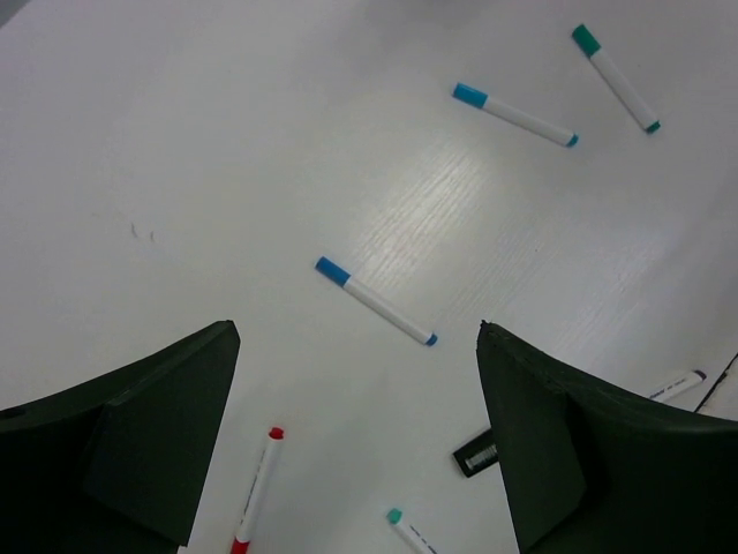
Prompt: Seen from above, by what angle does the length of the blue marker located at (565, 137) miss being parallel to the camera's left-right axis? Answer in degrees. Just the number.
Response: 25

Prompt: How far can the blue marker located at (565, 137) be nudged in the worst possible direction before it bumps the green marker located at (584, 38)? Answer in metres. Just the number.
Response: 0.06

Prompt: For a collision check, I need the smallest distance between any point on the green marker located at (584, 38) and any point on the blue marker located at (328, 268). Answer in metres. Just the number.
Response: 0.28

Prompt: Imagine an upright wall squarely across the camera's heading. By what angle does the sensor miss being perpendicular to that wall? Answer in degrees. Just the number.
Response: 6

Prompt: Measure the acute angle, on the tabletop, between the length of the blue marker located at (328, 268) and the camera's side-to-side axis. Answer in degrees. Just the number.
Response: 36

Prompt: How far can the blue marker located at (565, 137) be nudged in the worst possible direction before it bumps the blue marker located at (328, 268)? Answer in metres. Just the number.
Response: 0.19

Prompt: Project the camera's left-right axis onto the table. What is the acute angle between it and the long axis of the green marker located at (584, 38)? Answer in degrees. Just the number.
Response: 54

